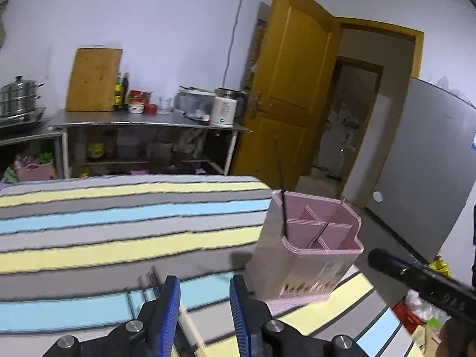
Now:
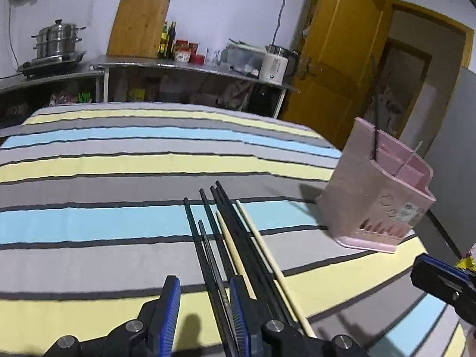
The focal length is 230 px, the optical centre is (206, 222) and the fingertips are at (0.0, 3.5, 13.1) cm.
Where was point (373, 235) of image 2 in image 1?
[298, 293]
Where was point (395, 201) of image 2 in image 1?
[312, 266]
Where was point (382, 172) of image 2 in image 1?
[291, 250]
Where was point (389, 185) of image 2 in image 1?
[301, 258]
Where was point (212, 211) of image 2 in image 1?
[147, 296]
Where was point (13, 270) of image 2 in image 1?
[7, 351]
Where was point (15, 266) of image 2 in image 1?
[8, 348]
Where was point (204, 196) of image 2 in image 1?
[141, 283]
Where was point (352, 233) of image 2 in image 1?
[276, 296]
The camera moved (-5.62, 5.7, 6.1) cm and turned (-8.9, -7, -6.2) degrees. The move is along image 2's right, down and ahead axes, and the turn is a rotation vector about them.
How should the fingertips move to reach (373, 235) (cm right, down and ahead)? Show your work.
Same point in image 1: (298, 293)
Lens distortion: too large to triangulate
Depth ≈ 24.4 cm
Right of the camera ≈ 21.9 cm
Down from the camera ≈ 1.7 cm
From the fingertips = (right, down, depth) − fingertips = (21.9, 1.7, 24.4) − (0.0, 3.5, 13.1) = (21.9, -1.8, 11.3) cm
Between the fingers? no
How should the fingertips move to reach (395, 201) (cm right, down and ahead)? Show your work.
Same point in image 1: (312, 266)
Lens distortion: too large to triangulate
Depth ≈ 20.2 cm
Right of the camera ≈ 22.3 cm
Down from the camera ≈ -2.5 cm
From the fingertips = (right, down, depth) − fingertips = (22.3, -2.5, 20.2) − (0.0, 3.5, 13.1) = (22.3, -6.0, 7.1) cm
Between the fingers? no
